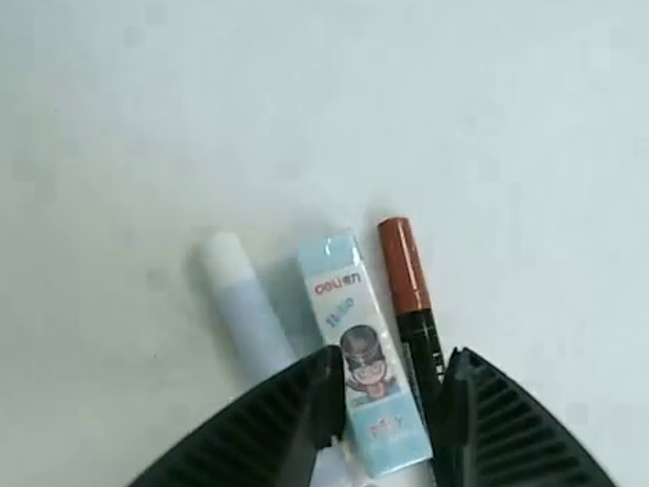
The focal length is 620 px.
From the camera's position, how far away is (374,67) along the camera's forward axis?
0.584ft

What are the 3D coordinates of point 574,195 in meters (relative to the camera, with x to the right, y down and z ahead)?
(0.073, -0.014, 0.177)

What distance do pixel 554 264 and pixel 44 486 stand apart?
14.5cm

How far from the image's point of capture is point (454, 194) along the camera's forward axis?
0.572 ft

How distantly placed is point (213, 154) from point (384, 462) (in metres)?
0.092

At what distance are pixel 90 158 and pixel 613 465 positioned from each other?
0.163 m

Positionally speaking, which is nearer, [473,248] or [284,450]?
[284,450]

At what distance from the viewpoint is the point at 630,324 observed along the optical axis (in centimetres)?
17.2

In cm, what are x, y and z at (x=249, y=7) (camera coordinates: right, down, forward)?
(-2.0, -6.5, 17.8)

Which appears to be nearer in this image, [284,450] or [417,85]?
[284,450]

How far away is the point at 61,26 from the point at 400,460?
142mm

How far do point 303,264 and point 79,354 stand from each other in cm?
6.1

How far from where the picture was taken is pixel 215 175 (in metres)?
0.171

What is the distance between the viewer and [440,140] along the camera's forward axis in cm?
17.6

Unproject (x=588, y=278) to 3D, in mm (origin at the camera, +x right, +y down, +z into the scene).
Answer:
(76, 10, 173)

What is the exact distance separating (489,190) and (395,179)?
27 millimetres

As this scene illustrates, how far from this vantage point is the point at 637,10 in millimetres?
186

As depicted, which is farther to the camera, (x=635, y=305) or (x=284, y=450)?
(x=635, y=305)

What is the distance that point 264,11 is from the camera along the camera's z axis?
0.178 m

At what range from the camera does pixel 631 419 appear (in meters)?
0.167

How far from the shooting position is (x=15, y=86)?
171 mm
